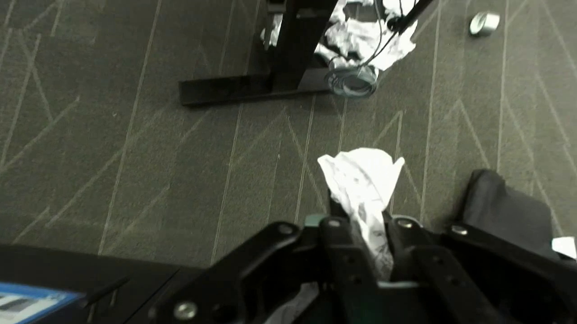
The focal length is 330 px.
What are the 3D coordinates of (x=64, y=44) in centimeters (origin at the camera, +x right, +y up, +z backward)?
(-67.6, 36.0, -99.4)

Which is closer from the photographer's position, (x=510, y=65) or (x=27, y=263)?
(x=27, y=263)

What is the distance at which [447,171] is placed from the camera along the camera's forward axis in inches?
45.12

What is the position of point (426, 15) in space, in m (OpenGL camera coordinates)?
(0.505, 0.548, -1.220)

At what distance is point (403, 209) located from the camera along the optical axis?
3.604 feet

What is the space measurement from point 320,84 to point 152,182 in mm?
592

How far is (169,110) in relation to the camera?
1.01 m

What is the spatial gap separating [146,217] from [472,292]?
0.99 m

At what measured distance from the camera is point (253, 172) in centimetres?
102.8

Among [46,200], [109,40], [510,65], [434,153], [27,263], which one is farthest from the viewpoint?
[510,65]

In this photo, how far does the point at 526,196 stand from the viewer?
1154mm

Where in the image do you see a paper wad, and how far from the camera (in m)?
(365,180), 0.160 m

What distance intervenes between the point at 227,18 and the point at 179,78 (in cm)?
25.9

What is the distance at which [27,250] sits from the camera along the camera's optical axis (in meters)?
0.80

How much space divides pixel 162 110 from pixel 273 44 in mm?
400

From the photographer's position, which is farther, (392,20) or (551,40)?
(551,40)

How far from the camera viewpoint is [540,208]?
1.15 metres

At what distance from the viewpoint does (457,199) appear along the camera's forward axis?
113.5 cm
